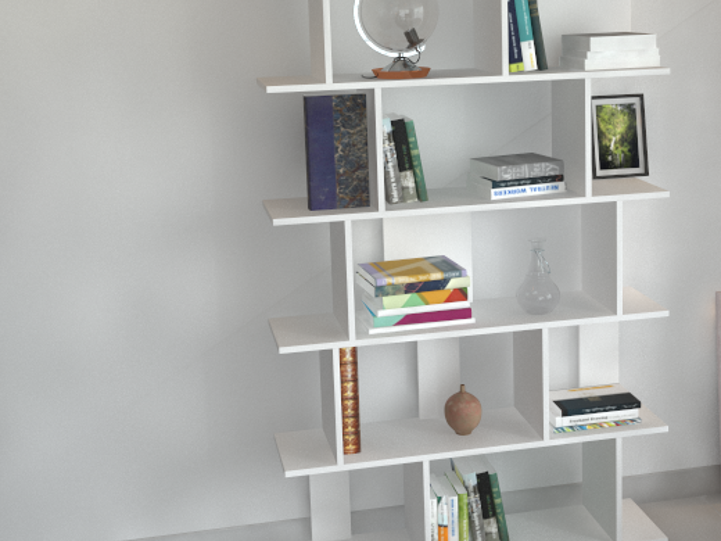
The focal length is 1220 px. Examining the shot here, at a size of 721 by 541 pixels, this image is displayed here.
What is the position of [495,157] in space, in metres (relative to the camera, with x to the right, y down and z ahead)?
(0.40, -0.34, 3.62)

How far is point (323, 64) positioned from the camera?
129 inches

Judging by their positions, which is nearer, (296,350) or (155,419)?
(296,350)

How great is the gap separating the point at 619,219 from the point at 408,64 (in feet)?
2.49

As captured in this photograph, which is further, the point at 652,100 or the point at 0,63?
the point at 652,100

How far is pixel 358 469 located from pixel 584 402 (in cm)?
73

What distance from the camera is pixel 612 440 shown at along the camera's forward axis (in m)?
3.68

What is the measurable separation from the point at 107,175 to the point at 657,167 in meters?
1.68

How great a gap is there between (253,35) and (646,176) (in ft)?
4.29

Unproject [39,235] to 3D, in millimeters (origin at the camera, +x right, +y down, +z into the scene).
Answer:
(-902, -104, 3535)

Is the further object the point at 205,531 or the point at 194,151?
the point at 205,531

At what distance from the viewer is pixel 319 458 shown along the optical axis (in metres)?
3.57

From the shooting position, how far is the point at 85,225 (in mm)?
3550

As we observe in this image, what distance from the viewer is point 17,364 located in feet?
11.8

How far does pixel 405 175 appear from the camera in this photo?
3454 millimetres

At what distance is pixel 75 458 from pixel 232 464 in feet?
1.49

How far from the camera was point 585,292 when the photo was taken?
3810 mm

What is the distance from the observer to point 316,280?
12.2 ft

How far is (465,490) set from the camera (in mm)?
3678

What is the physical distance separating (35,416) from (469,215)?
1.39 meters

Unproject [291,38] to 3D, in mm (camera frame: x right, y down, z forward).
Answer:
(-199, -672, 3525)
